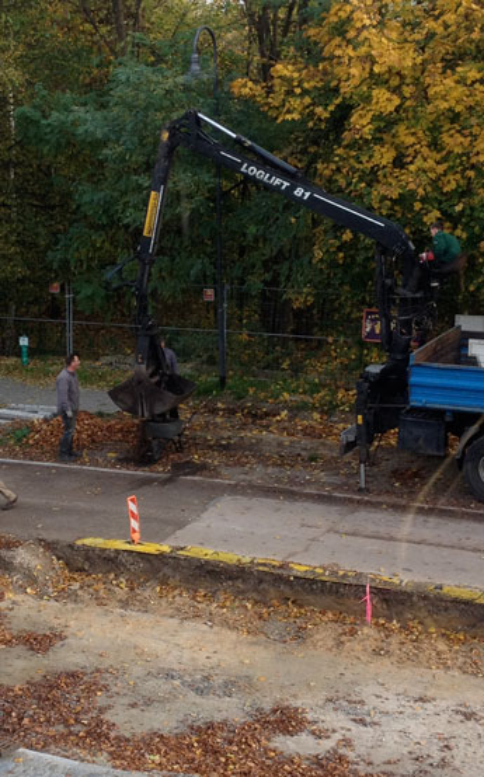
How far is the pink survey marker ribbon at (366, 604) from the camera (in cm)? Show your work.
Edge pixels: (365, 584), (369, 624)
Real size ≈ 39.3 cm
Apparent size = √((369 - 365)² + (624 - 584)²) = 40 px
Focal length ≈ 1000 px
Distance = focal length · real size / apparent size = 1000 · 39.3 / 40 = 982.5 cm
